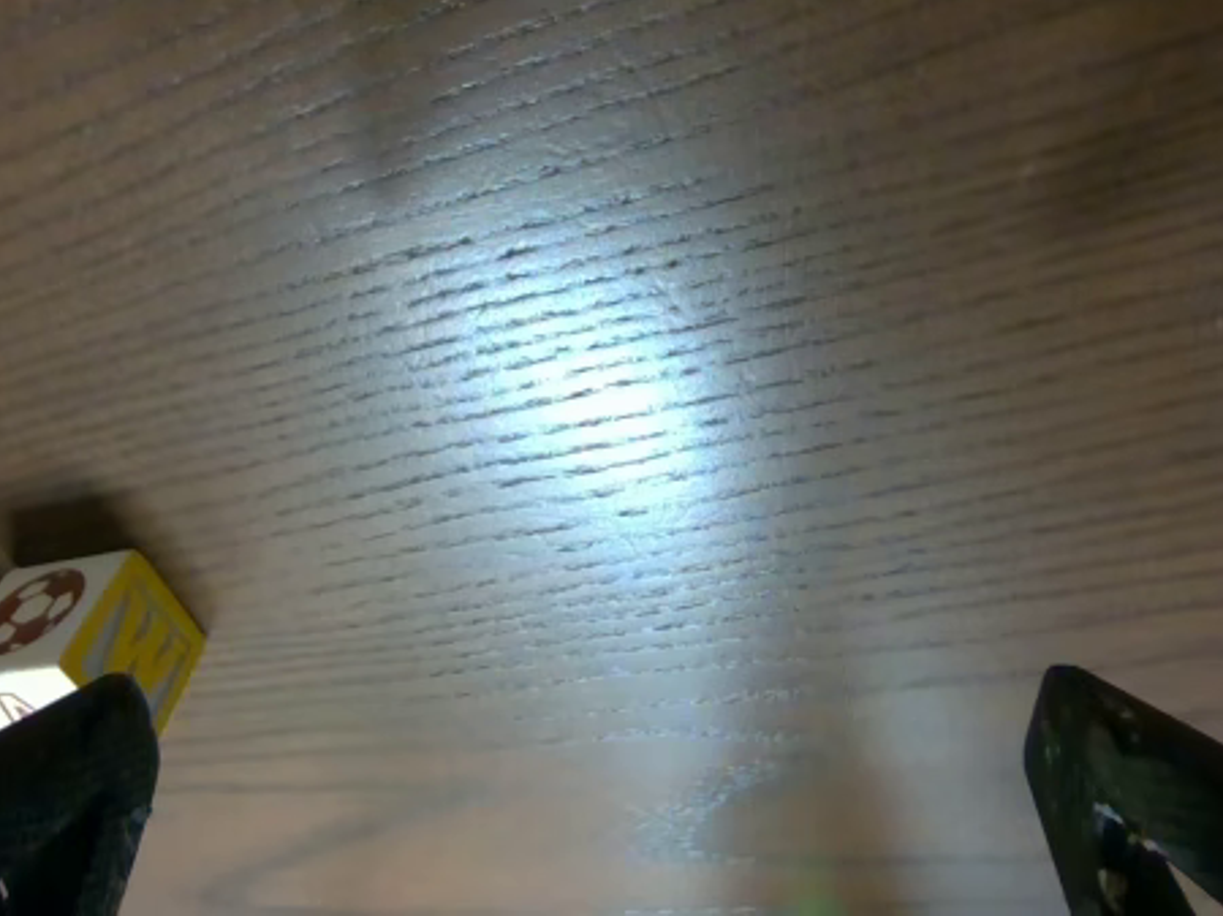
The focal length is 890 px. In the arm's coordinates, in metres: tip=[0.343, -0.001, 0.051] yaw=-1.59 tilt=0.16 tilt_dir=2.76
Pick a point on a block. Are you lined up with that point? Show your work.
Block: pixel (77, 618)
Where the gripper would land: (597, 424)
Offset right in the image ≈ -0.094 m
Offset up in the image ≈ -0.038 m
Image right, in the arm's axes = (cos(yaw), sin(yaw)) = (cos(-1.59), sin(-1.59)) = (-0.019, -1.000)
Image up, in the arm's axes = (-sin(yaw), cos(yaw)) = (1.000, -0.019)
Move = offset right × image right + offset up × image up = -0.094 × (-0.019, -1.000) + (-0.038) × (1.000, -0.019) = (-0.036, 0.095) m
Goal = tip + move = (0.343, -0.001) + (-0.036, 0.095) = (0.307, 0.094) m
Length of the move = √((-0.036)² + 0.095²) = 0.102 m
Lined up (within 0.02 m)? 0.102 ≥ 0.02, so no
